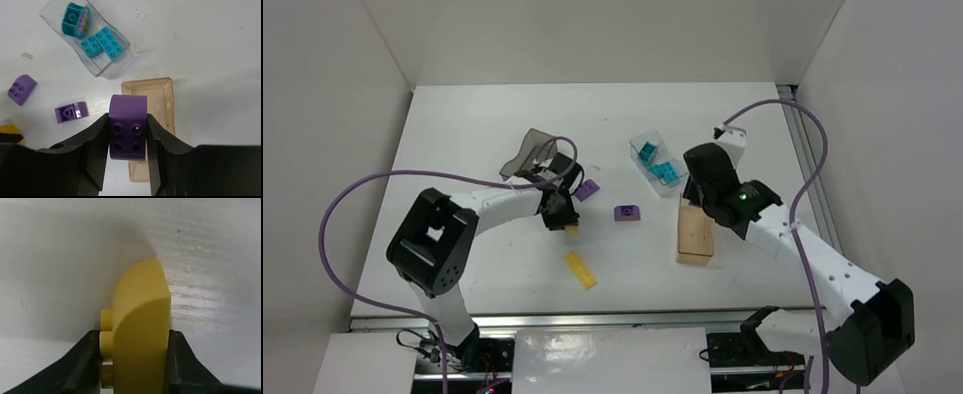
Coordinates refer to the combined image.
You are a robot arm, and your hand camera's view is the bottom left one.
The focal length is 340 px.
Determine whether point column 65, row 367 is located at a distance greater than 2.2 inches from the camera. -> yes
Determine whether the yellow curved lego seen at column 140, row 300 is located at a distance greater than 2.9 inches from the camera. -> yes
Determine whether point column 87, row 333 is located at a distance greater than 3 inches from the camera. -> yes
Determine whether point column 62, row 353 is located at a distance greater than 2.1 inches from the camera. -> yes
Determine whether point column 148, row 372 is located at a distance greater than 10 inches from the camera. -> no
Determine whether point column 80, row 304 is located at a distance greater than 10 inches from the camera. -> no
